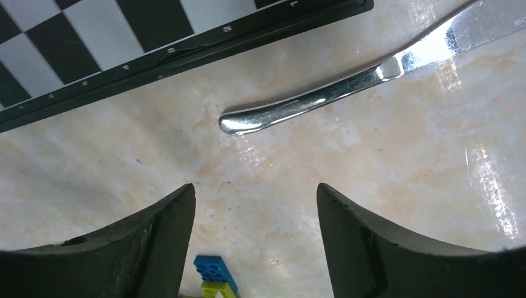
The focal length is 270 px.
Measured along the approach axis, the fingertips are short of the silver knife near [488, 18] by 5 cm.
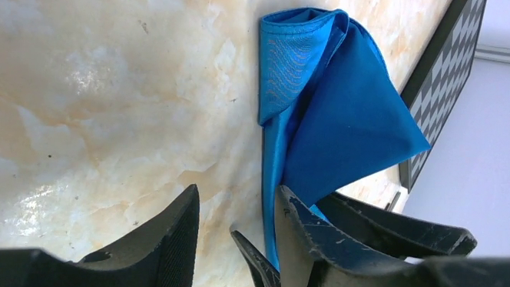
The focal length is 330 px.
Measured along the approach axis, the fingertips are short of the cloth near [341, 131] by 8 cm.
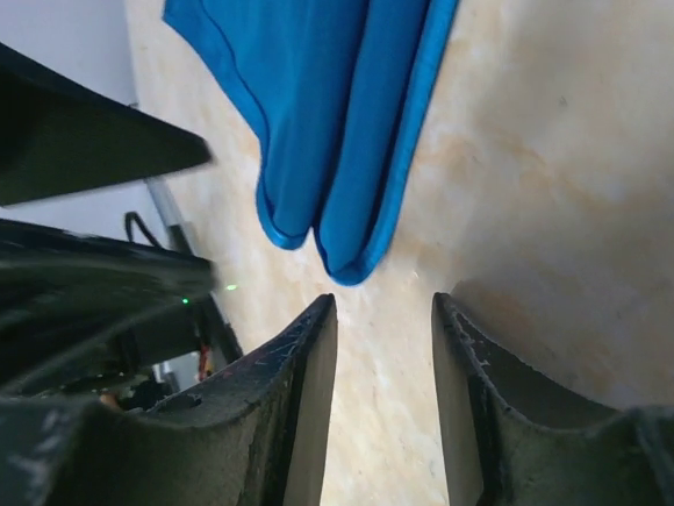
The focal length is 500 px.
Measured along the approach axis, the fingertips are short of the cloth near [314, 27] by 6 cm.
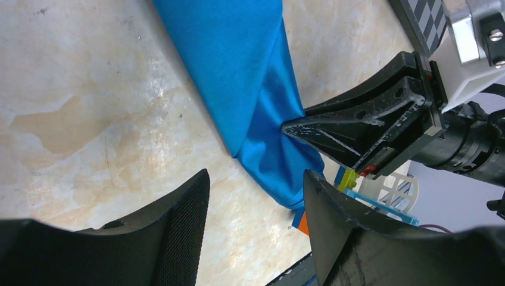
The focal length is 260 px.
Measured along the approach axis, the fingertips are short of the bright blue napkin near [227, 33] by 8 cm.
